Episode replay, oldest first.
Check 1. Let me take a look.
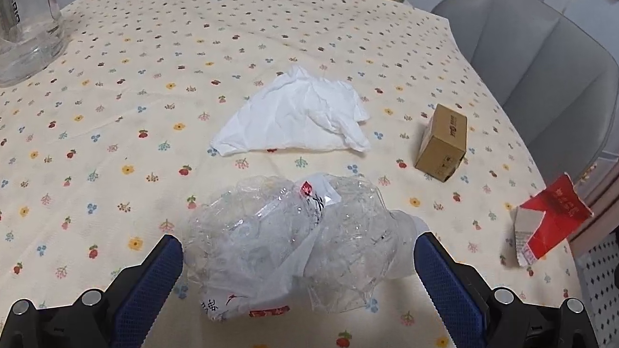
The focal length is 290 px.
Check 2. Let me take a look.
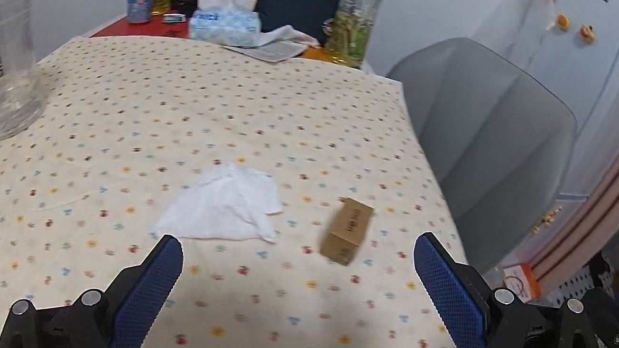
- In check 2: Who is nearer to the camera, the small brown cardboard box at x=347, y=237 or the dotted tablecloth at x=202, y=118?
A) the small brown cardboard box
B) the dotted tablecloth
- A) the small brown cardboard box
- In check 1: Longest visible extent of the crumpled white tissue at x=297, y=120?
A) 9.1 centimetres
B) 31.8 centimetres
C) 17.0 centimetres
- A) 9.1 centimetres
